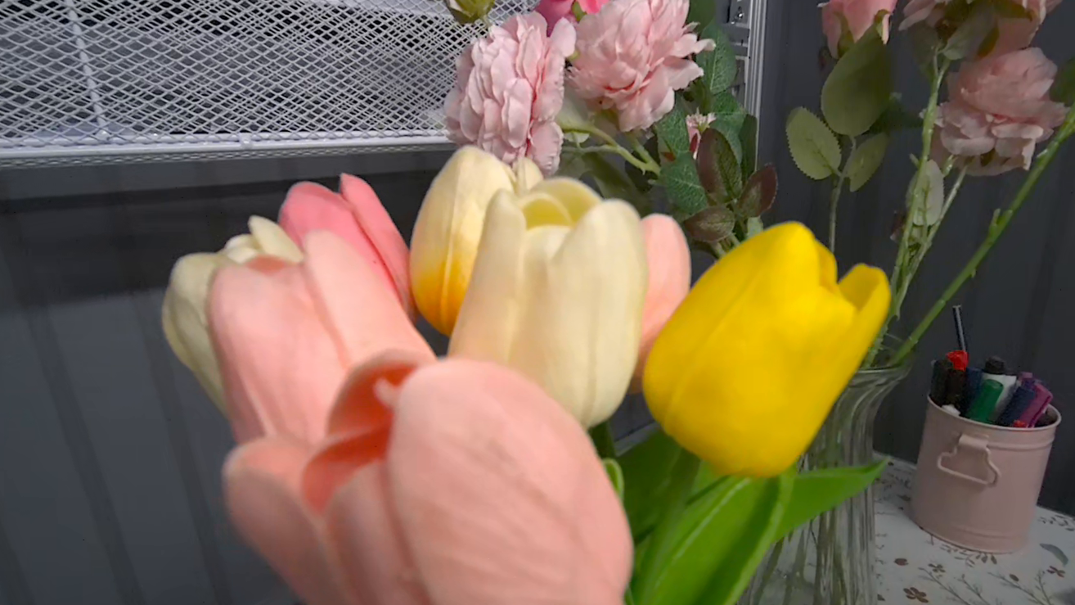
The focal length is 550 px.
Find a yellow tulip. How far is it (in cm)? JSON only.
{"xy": [762, 345], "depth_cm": 9.5}
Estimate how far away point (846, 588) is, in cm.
37.6
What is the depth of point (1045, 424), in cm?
47.2
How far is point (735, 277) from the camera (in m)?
0.10
